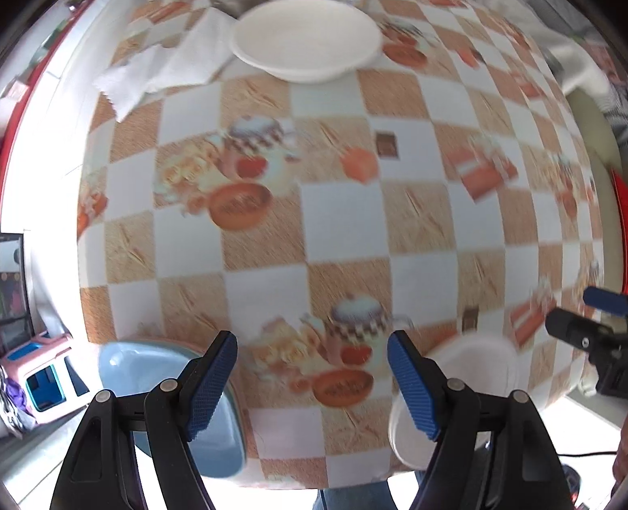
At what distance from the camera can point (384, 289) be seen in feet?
0.637

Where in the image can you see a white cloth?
[156,75]

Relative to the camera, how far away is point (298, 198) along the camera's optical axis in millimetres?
192

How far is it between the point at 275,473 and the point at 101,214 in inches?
12.84

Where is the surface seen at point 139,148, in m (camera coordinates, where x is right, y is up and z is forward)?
(-0.172, 0.110, 0.190)

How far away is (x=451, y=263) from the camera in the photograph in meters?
0.196

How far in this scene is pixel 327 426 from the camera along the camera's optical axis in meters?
0.192

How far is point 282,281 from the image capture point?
194 mm

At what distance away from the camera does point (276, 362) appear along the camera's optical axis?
0.195 metres

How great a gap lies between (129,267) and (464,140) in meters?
0.341

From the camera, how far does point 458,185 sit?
0.196m

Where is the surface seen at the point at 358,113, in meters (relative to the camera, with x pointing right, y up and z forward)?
(0.039, 0.127, 0.198)

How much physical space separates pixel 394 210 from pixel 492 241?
10.7 centimetres

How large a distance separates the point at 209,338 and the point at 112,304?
0.115 m

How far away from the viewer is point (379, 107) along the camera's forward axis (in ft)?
0.651
